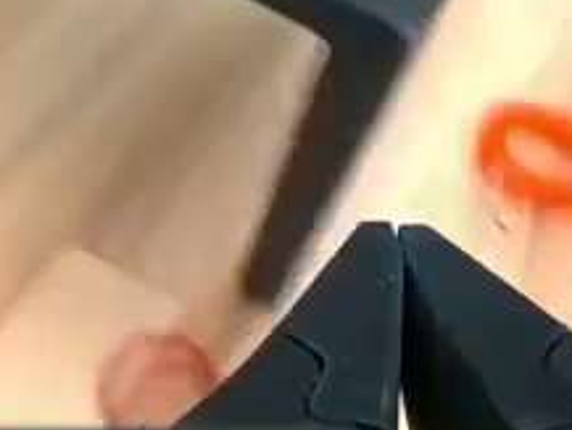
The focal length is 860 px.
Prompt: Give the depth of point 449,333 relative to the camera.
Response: 0.076 metres

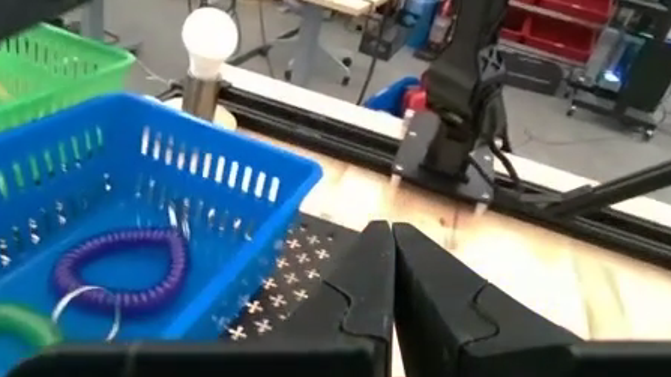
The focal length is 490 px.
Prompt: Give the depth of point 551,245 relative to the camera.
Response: 0.549 metres

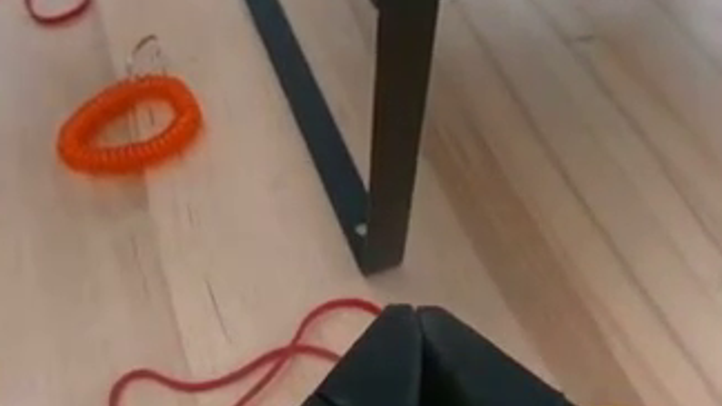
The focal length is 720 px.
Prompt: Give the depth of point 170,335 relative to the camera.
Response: 0.250 metres

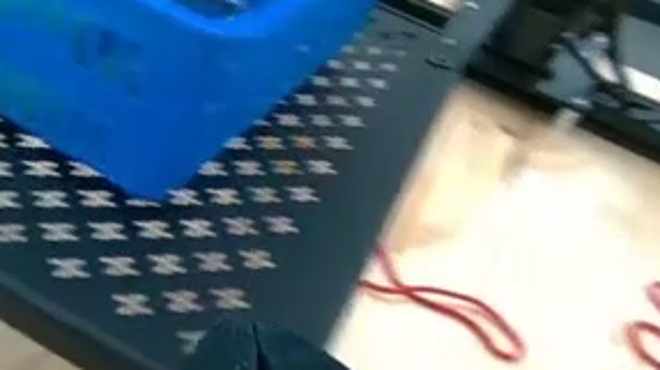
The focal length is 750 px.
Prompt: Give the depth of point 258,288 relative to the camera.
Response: 0.169 metres

